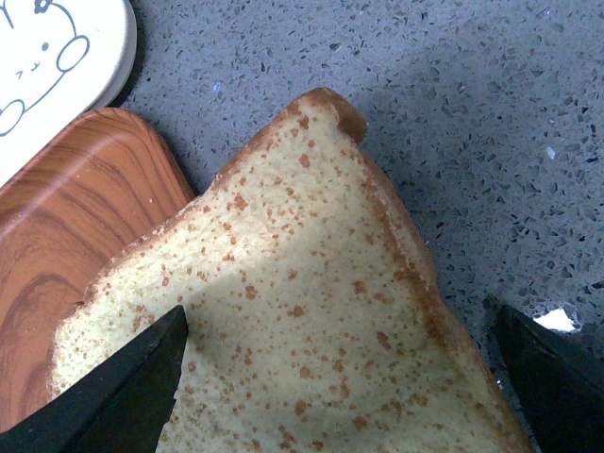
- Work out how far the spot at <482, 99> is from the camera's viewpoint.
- 0.115 m
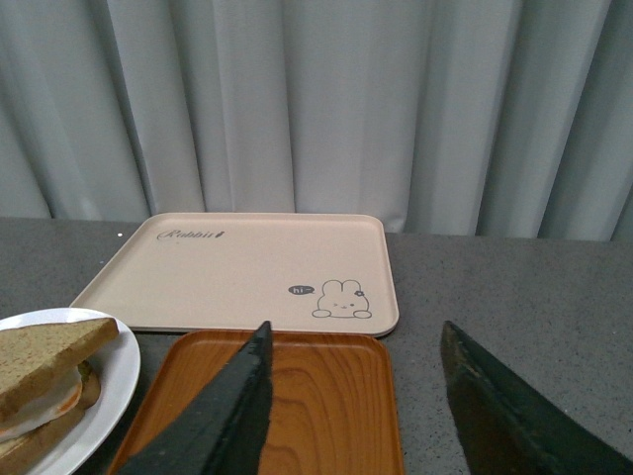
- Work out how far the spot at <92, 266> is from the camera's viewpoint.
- 0.548 m
